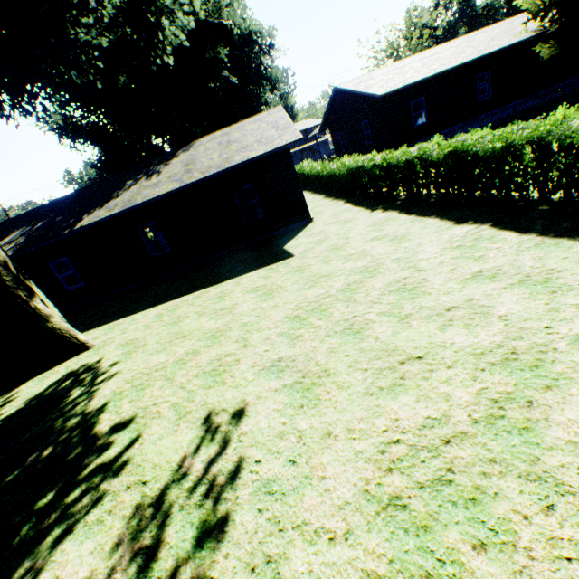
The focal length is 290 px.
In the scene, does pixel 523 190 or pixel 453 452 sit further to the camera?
pixel 523 190

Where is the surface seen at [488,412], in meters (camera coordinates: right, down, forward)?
(2.06, 1.28, 3.01)

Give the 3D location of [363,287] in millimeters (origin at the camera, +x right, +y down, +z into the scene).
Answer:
(1631, -50, 6402)

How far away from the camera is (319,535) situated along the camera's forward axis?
2.58 metres

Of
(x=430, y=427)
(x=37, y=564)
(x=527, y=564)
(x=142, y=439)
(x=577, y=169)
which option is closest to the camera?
(x=527, y=564)

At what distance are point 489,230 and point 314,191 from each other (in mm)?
19602

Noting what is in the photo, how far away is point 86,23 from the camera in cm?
1310

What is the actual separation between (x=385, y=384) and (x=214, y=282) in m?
8.25

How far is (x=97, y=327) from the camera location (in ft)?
36.1

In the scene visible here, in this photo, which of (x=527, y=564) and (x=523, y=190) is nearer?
(x=527, y=564)

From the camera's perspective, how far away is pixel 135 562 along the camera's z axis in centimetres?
293

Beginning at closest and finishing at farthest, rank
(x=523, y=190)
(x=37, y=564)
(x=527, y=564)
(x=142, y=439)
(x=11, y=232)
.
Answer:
(x=527, y=564)
(x=37, y=564)
(x=142, y=439)
(x=523, y=190)
(x=11, y=232)

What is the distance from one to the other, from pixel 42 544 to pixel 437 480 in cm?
462

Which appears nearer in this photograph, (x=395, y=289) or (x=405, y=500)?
(x=405, y=500)

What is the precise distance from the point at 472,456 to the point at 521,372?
4.10 ft

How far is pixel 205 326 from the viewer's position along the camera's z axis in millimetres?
7555

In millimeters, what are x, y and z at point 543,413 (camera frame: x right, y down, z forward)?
(2467, 1209, 2814)

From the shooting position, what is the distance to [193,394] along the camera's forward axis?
5.09 metres

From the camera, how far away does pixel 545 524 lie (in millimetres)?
2141

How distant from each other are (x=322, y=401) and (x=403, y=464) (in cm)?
129

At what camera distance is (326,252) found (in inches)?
368

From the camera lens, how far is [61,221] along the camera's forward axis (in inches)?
559

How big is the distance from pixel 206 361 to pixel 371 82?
22.7m
